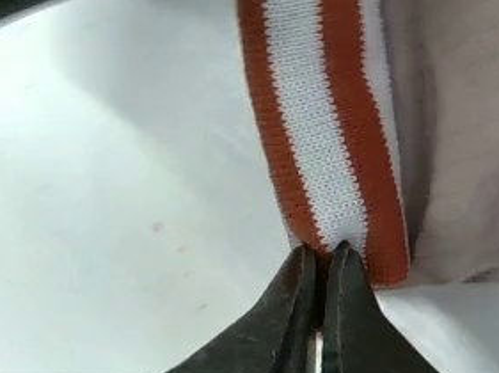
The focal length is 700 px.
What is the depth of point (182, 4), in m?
0.192
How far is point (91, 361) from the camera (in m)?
0.238
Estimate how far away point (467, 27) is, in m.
0.148
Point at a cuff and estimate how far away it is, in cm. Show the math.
Pixel: (315, 59)
Edges: (260, 131), (394, 117)
Size in pixels = sqrt((394 - 260)^2 + (131 - 117)^2) = 135 px
Actual size: about 2.8 cm
Distance from the camera = focal length * actual size / size in pixels = 700 * 2.8 / 135 = 14.5 cm
